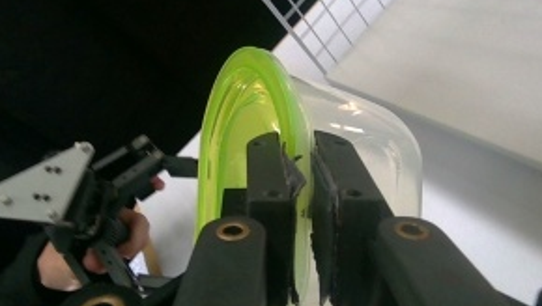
| the spot at pixel (x=460, y=181) camera depth | 27 cm. |
| the spot at pixel (x=391, y=47) depth estimate | 37 cm. |
| nearer of the spot at pixel (x=402, y=79) and the spot at pixel (x=249, y=237) | The spot at pixel (x=249, y=237). |
| the spot at pixel (x=34, y=49) camera depth | 105 cm. |
| viewer distance to the spot at pixel (x=124, y=30) | 114 cm. |
| the spot at pixel (x=187, y=292) camera distance | 6 cm. |
| the spot at pixel (x=187, y=292)–the spot at pixel (x=460, y=181) distance | 25 cm. |
